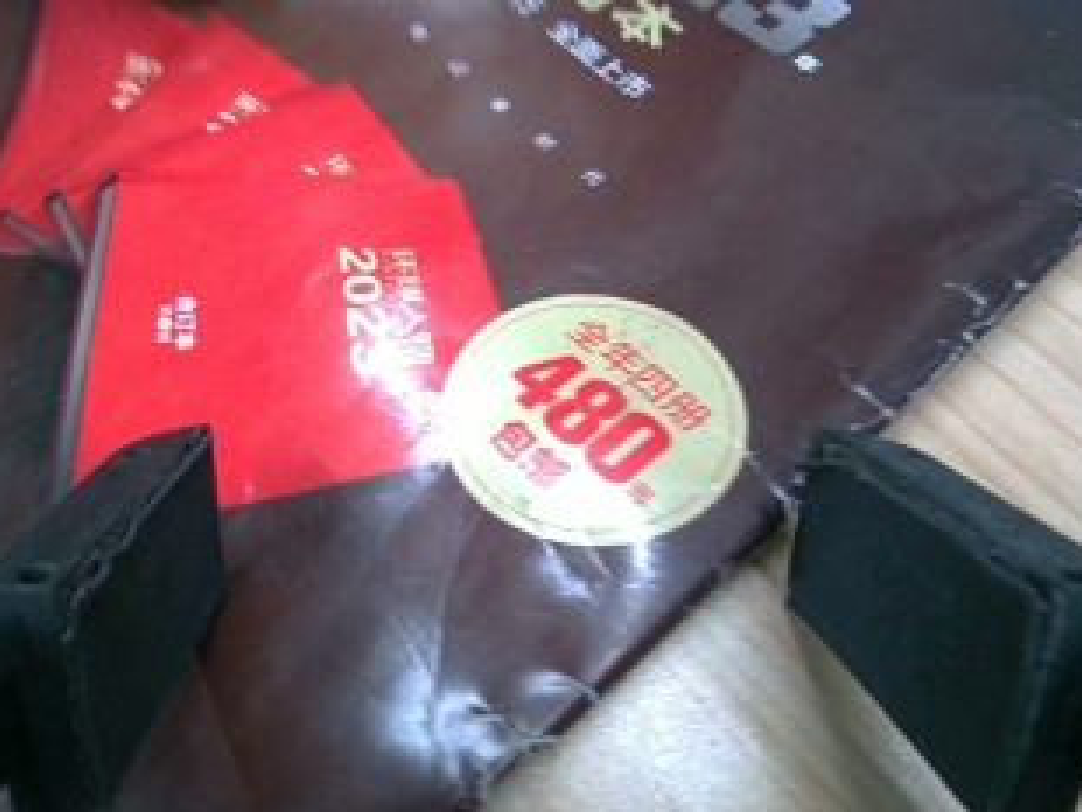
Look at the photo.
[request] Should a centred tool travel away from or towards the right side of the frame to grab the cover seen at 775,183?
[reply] Towards
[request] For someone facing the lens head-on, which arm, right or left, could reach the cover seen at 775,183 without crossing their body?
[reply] Left
